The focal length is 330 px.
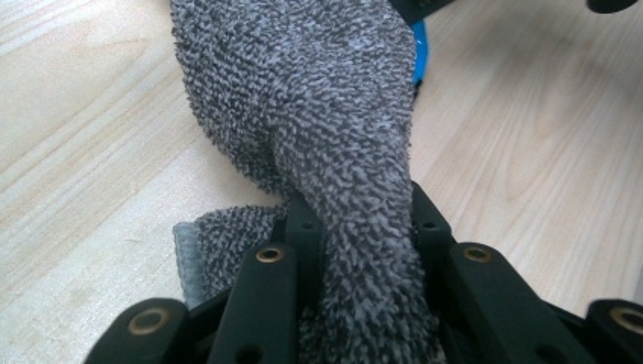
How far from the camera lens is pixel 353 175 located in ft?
0.235

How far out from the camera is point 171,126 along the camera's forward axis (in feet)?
0.426

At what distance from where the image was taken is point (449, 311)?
0.067 m

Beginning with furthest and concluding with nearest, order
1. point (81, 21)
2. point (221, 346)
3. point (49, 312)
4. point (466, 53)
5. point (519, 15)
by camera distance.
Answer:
point (519, 15) > point (466, 53) > point (81, 21) > point (49, 312) > point (221, 346)

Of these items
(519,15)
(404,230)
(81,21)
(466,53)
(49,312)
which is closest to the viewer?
(404,230)

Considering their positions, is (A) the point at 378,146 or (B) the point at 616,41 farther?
(B) the point at 616,41

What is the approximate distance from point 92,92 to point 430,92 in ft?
0.488

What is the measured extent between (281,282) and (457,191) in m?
0.113

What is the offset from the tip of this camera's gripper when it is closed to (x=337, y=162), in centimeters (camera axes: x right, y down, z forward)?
(-0.6, -1.2, -4.1)

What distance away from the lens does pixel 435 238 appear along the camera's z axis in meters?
0.070

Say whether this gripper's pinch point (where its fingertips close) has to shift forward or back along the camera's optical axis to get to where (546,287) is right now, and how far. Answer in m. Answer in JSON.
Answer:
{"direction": "forward", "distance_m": 0.030}

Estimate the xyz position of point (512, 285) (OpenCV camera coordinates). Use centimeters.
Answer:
(3.4, 1.9, 5.9)

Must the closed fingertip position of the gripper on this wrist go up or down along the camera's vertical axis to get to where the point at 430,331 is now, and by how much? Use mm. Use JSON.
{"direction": "down", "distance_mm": 23}

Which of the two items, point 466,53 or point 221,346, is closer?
point 221,346

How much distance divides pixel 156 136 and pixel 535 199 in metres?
0.172

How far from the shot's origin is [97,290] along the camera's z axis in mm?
107

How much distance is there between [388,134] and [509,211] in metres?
0.106

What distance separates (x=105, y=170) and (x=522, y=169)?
18.3 cm

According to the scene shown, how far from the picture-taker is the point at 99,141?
122 mm

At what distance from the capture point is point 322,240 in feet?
0.236

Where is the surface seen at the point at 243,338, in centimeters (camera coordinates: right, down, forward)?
(-1.2, 2.3, 4.9)

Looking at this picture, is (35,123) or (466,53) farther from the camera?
(466,53)

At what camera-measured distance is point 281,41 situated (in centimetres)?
8.3

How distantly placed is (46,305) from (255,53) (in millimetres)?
102

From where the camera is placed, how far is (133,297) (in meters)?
0.108

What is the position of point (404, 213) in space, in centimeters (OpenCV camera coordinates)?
(1.8, 0.7, 7.2)

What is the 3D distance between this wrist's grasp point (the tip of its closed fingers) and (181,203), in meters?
0.062
